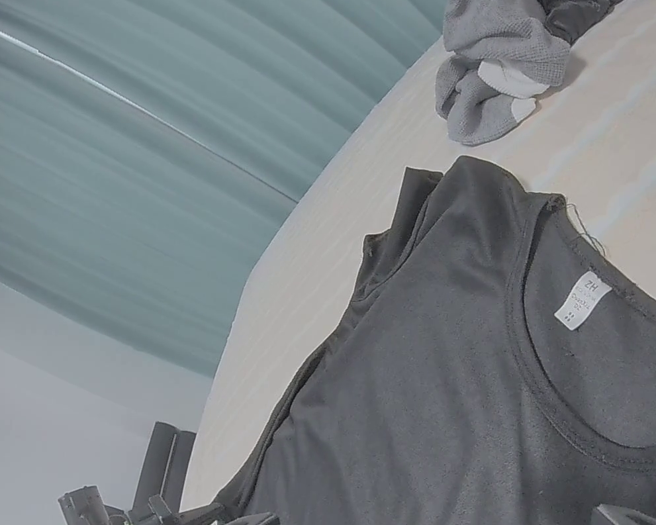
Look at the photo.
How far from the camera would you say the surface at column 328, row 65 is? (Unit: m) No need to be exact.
Approx. 1.43 meters

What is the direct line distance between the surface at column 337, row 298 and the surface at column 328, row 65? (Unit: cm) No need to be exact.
Approx. 130 centimeters

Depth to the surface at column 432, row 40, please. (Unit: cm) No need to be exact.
Approx. 131 centimeters

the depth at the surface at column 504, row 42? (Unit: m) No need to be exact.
Approx. 0.29 meters

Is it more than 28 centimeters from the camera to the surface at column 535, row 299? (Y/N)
N

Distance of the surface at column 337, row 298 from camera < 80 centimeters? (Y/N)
Y

